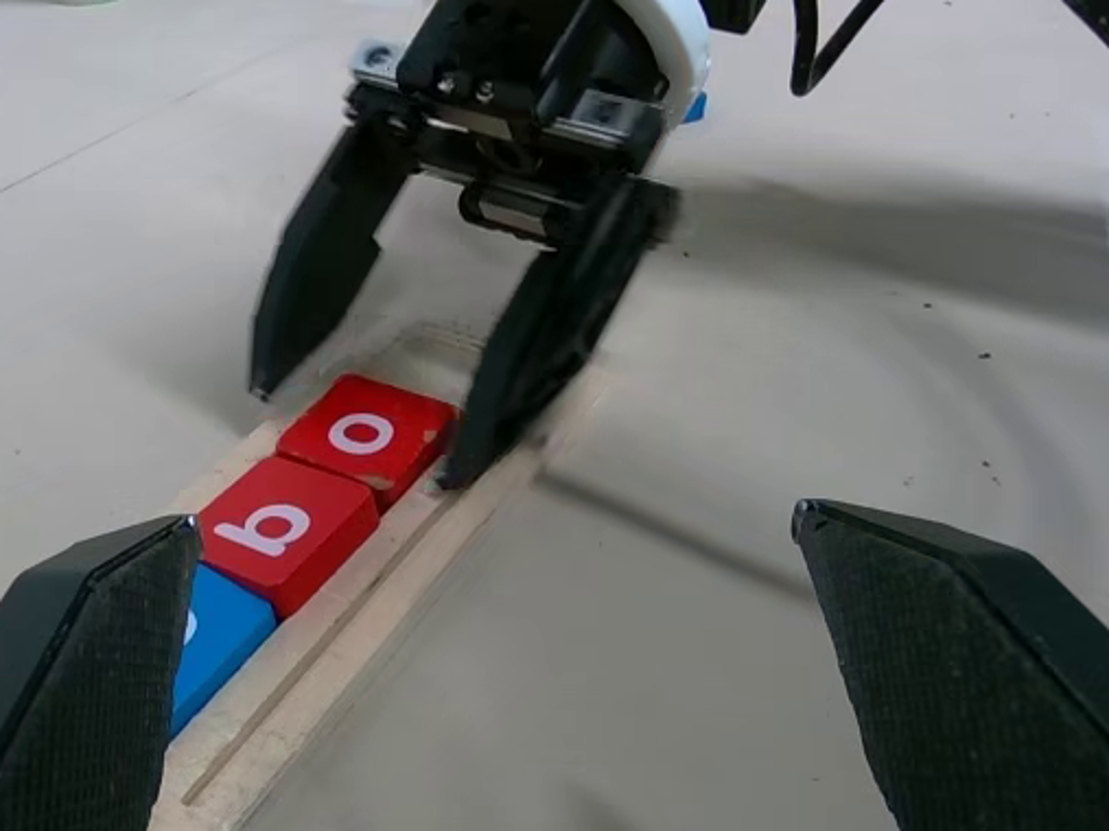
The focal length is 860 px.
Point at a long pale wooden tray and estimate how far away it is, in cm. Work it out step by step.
Pixel: (305, 676)
Edge pixels: (276, 632), (353, 694)
Apparent size = √((353 - 276)² + (694 - 632)²) = 99 px
Physical size ≈ 1.9 cm
Depth = focal length · physical size / apparent size = 860 · 1.9 / 99 = 16.5 cm
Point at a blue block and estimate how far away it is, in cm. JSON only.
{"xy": [228, 626], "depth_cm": 15.5}
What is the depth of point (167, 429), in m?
0.21
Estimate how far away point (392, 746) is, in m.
0.15
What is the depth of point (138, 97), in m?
0.38
